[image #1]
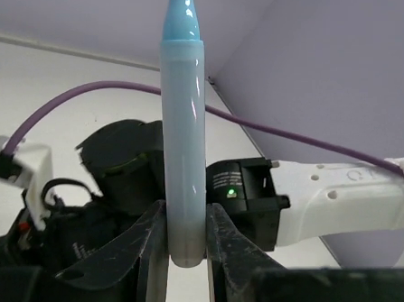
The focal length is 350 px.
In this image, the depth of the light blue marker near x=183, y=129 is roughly 113mm.
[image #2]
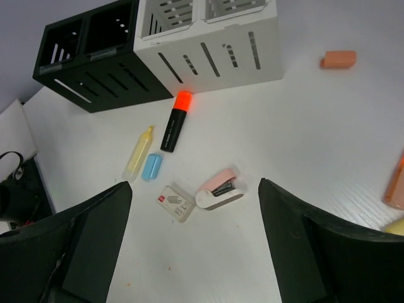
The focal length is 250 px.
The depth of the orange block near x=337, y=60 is 350mm.
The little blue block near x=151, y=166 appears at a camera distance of 400mm.
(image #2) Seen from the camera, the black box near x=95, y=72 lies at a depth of 376mm.
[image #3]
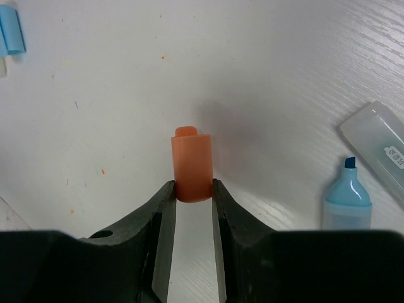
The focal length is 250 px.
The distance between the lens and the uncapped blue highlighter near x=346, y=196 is 135mm.
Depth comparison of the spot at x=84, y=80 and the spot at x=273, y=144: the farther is the spot at x=84, y=80.
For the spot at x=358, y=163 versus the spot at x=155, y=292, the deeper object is the spot at x=358, y=163.
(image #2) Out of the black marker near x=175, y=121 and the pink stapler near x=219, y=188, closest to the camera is the pink stapler.
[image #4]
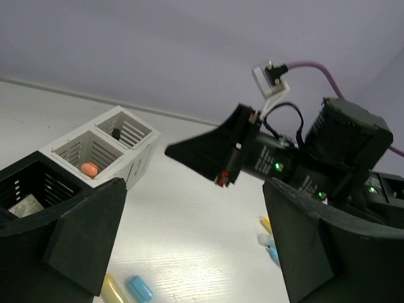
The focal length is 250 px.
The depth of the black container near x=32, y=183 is 344mm.
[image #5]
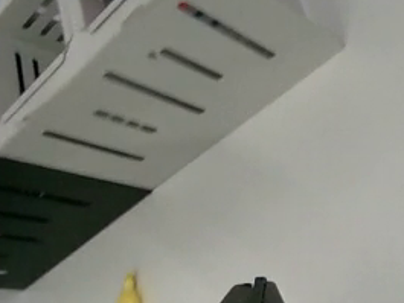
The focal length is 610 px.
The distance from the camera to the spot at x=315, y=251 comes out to 354mm.
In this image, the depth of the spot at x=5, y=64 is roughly 417mm.
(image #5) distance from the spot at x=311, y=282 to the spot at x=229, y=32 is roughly 151mm
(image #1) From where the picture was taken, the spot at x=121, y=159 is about 249mm away.
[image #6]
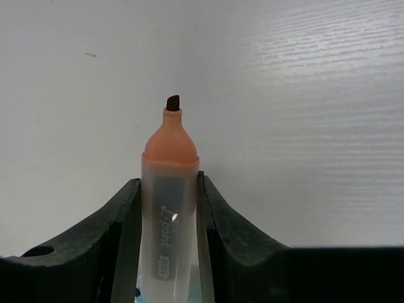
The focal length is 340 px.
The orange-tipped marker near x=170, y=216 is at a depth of 140mm.
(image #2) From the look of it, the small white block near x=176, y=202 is 367mm from the camera.
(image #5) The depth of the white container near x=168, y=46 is 338mm.
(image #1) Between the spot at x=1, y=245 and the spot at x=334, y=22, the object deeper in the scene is the spot at x=334, y=22.
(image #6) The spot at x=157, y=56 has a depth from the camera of 248mm.
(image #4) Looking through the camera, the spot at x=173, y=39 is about 653mm away.
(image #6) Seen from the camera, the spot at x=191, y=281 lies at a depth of 245mm.
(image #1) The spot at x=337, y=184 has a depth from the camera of 294mm.
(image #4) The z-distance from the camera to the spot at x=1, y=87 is 573mm.
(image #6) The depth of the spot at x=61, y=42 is 266mm.
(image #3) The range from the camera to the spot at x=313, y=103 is 142mm.
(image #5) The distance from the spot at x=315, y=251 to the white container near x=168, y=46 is 145mm.
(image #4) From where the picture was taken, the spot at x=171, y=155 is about 324mm away.
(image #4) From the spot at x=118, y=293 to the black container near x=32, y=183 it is 206mm.
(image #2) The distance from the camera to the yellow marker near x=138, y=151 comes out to 421mm.
